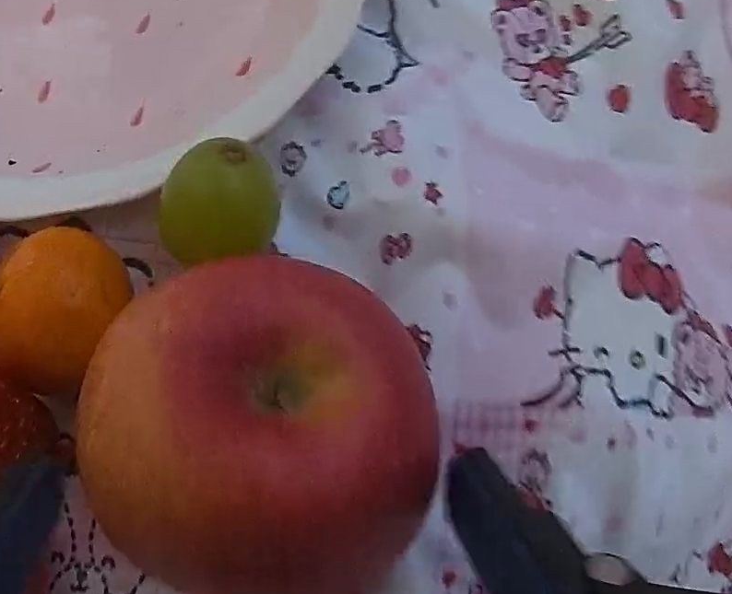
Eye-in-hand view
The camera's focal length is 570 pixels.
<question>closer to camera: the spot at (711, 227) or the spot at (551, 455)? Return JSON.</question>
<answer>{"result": "spot at (551, 455)"}</answer>
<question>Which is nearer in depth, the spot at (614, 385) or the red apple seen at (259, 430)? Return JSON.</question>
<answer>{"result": "red apple seen at (259, 430)"}</answer>
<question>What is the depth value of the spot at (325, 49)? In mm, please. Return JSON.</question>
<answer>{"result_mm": 160}</answer>
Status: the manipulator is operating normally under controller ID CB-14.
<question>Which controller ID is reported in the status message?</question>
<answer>CB-14</answer>
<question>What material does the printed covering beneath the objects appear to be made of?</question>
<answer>It appears to be fabric.</answer>
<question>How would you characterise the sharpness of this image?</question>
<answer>Somewhat soft and slightly blurred.</answer>
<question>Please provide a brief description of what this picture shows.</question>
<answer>An apple, a green grape, a small orange citrus fruit and part of a red fruit lie beside a pink plate with a pale rim on a cloth printed with cartoon characters, with dark gripper tips at the lower edge.</answer>
